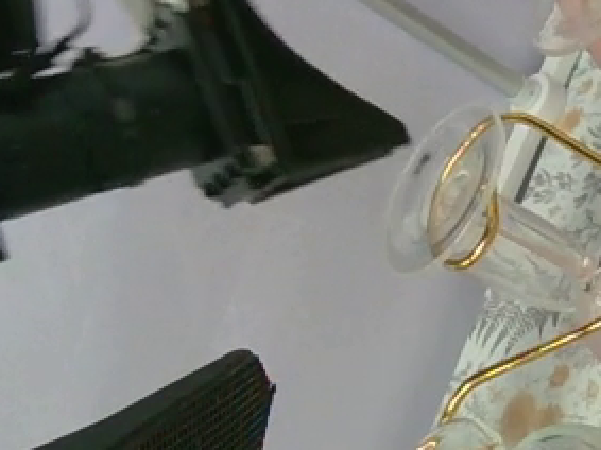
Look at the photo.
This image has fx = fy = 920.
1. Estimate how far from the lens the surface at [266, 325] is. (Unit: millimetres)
~847 millimetres
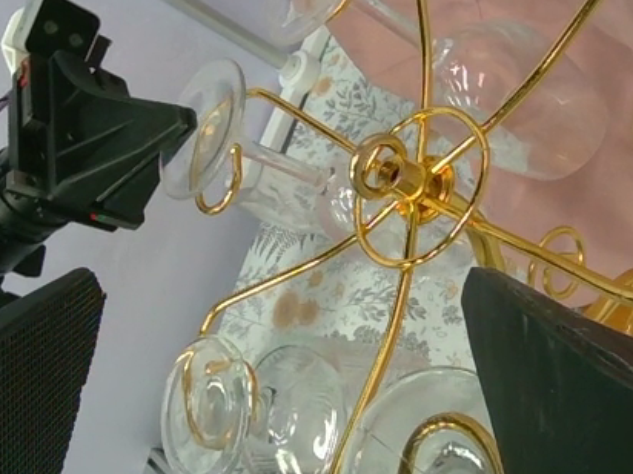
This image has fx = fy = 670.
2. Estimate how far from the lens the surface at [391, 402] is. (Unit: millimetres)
~167 millimetres
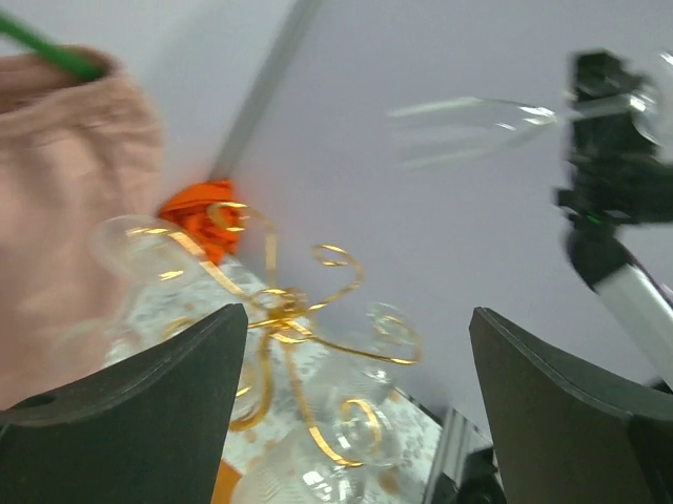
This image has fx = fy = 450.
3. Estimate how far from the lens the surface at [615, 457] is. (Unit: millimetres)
~61 millimetres
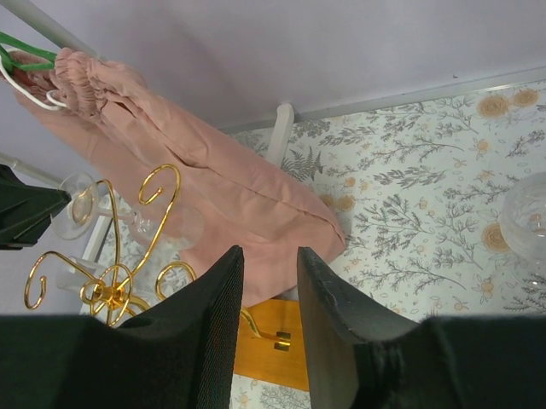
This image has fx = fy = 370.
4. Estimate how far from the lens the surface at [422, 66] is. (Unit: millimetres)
~578 millimetres
